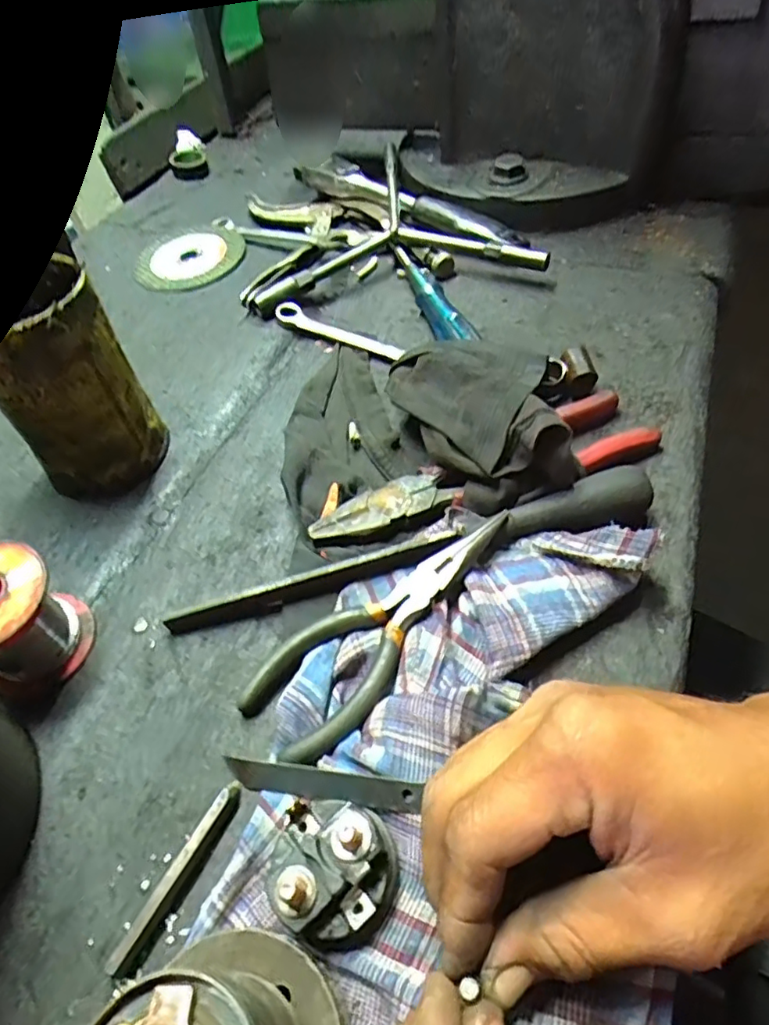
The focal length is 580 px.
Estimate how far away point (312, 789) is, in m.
0.237
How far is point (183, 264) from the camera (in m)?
0.522
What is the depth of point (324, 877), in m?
0.201
